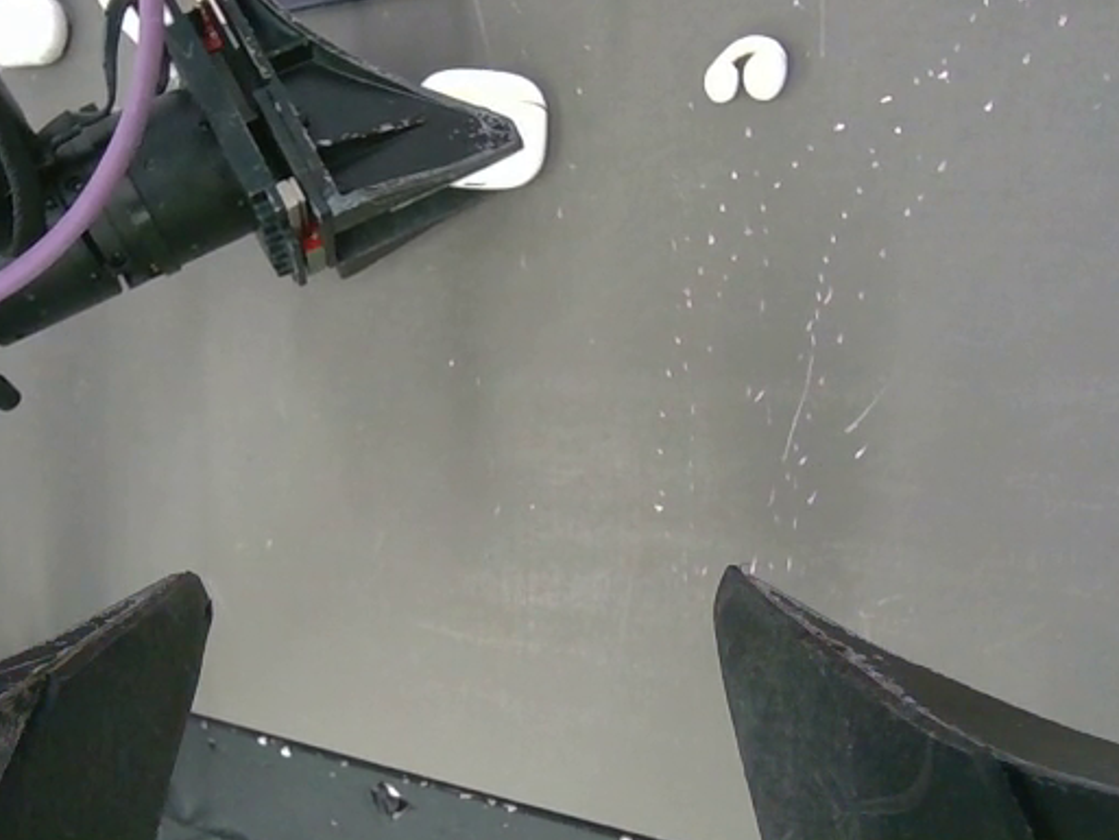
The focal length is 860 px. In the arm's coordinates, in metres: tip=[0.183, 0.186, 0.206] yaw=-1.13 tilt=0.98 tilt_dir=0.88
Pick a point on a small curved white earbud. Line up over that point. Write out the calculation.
Small curved white earbud: at (760, 53)
Spot straight below the gripper: (745, 521)
Offset right in the image: about 0.007 m
Offset up in the image: about 0.163 m
Image right, in the arm's axes = (cos(yaw), sin(yaw)) = (cos(-1.13), sin(-1.13)) = (0.427, -0.904)
Image up, in the arm's axes = (-sin(yaw), cos(yaw)) = (0.904, 0.427)
Move = offset right * image right + offset up * image up = 0.007 * (0.427, -0.904) + 0.163 * (0.904, 0.427) = (0.150, 0.063) m
New position = tip + move = (0.183, 0.186) + (0.150, 0.063) = (0.333, 0.249) m
Length of the move = sqrt(0.150^2 + 0.063^2) = 0.163 m
Lined up before the move (within 0.02 m)? 0.163 >= 0.02, so no
